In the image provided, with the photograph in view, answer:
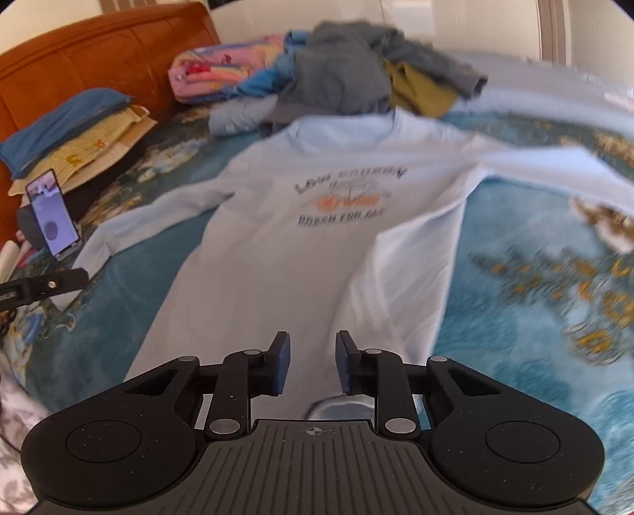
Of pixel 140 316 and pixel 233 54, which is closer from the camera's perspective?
pixel 140 316

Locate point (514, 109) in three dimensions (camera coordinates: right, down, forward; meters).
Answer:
(0.383, -0.310, 0.406)

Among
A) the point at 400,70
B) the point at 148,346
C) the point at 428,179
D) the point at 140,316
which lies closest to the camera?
the point at 148,346

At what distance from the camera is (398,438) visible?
5.4 cm

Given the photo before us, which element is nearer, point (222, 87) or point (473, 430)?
point (473, 430)

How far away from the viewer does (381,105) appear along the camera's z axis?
403mm

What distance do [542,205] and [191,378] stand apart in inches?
13.39

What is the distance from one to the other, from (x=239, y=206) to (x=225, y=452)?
315 millimetres

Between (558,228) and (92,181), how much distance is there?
88.0 cm

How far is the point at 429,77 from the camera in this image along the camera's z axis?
421mm

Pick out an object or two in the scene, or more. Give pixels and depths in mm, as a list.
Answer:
- pale blue long-sleeved shirt (293, 253): 264 mm
- floral bedspread (535, 301): 174 mm
- wooden headboard (103, 59): 634 mm

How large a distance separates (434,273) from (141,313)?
26.8cm

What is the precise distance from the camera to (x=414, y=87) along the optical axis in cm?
42.5

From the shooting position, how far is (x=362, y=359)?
0.097 metres

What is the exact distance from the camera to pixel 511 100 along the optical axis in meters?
0.397

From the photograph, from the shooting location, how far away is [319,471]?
0.045 meters

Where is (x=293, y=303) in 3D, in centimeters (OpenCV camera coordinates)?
(-1.5, 2.4, 22.4)

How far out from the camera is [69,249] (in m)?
0.419
